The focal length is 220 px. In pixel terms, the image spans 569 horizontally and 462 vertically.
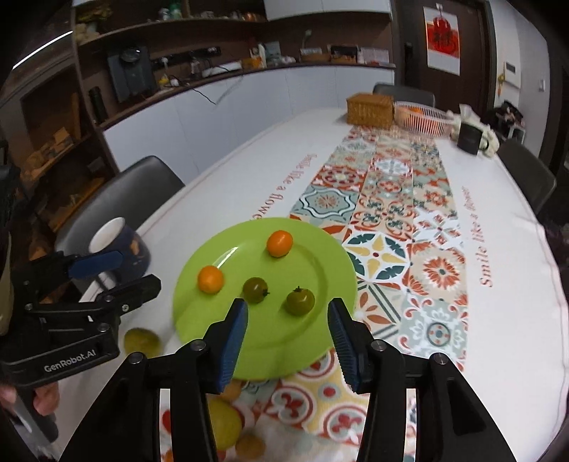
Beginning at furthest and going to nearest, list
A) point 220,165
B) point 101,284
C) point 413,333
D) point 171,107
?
point 171,107
point 220,165
point 101,284
point 413,333

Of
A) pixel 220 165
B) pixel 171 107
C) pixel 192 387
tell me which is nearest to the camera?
pixel 192 387

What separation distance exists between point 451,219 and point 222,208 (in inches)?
16.37

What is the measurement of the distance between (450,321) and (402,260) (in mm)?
105

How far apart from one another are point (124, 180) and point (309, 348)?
1.732 ft

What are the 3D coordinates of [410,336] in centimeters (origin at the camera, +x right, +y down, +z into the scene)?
(13.1, 9.8, 19.4)

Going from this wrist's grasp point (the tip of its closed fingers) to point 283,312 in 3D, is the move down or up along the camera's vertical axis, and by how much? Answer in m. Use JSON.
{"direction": "down", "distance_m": 0.037}

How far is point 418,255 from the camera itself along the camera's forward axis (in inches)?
10.41

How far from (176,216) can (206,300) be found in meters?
0.234

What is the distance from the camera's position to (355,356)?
0.075 metres

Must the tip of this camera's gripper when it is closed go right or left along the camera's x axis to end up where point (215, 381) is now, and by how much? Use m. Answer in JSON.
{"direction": "left", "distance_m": 0.027}

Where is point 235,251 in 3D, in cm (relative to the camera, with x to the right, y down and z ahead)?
(-7.2, 1.0, 29.8)

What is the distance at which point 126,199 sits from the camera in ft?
1.332

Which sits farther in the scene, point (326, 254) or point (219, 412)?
point (326, 254)

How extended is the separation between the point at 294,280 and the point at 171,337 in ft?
0.557

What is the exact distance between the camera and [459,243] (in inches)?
10.50

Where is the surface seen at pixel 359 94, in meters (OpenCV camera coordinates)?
(0.289, -0.610, 0.705)

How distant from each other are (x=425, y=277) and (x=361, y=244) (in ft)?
0.332

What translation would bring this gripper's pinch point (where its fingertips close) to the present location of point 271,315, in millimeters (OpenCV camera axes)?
(-19, 40, 102)

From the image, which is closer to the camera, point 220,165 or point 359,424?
point 359,424

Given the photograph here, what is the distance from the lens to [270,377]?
170 mm

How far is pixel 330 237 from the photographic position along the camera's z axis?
27.8 cm

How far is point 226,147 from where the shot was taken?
1.186m

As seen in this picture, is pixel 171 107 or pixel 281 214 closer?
pixel 281 214

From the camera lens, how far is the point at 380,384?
0.186 ft

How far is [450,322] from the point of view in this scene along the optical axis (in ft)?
0.628

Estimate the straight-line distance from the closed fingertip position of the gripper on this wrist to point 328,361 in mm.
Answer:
108
